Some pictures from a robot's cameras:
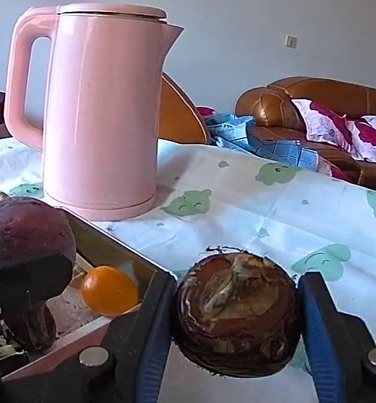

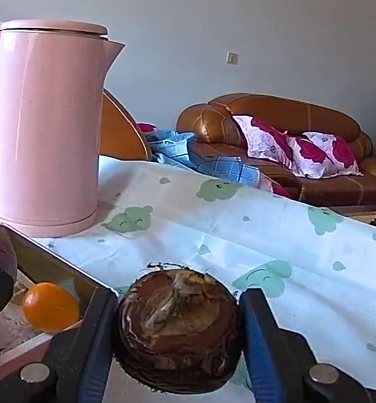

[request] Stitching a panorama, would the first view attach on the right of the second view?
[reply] no
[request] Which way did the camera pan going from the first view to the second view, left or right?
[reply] right
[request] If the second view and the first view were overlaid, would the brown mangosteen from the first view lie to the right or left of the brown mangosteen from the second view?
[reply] right
